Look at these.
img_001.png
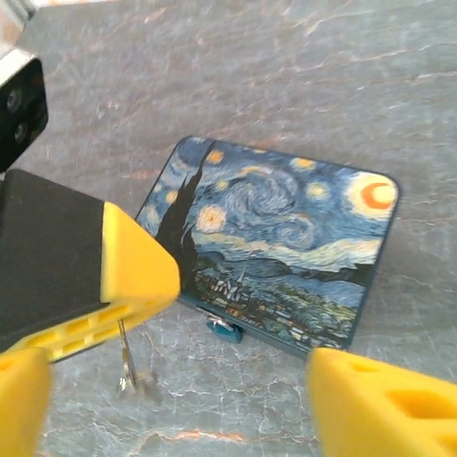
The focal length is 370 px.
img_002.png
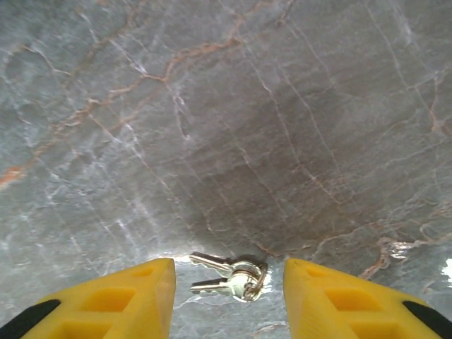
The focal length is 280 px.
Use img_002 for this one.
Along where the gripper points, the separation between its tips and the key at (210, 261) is 1.5 centimeters.
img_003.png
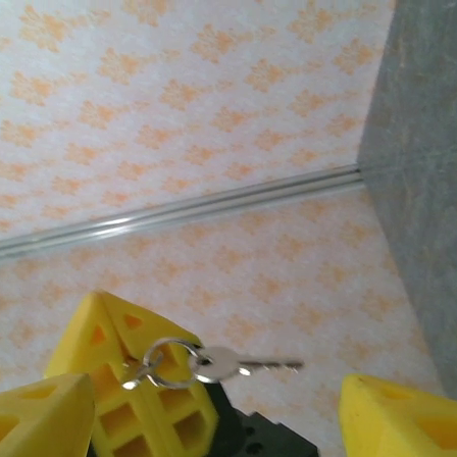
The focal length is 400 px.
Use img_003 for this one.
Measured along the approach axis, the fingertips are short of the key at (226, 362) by 3.8 centimeters.
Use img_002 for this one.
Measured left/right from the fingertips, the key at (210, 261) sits 0.8 centimeters left.
